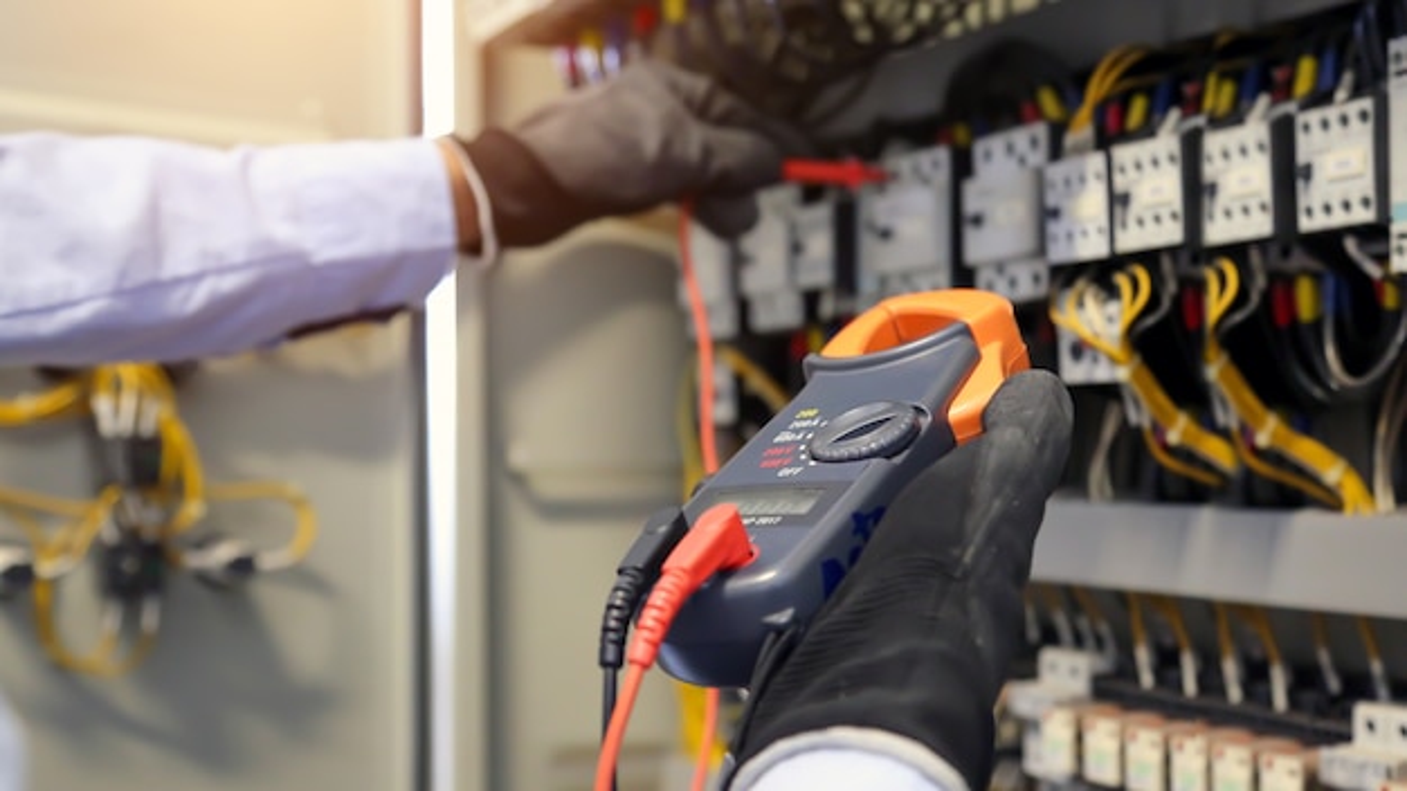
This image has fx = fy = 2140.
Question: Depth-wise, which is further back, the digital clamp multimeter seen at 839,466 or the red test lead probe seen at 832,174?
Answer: Checking the digital clamp multimeter seen at 839,466 against the red test lead probe seen at 832,174, the farther from the camera turns out to be the red test lead probe.

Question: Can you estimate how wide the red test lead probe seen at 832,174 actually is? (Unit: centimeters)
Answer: Side to side, the width of the red test lead probe seen at 832,174 is about 1.4 centimetres.

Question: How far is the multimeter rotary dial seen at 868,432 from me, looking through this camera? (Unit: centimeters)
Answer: The distance from the camera to the multimeter rotary dial seen at 868,432 is 80.7 centimetres.

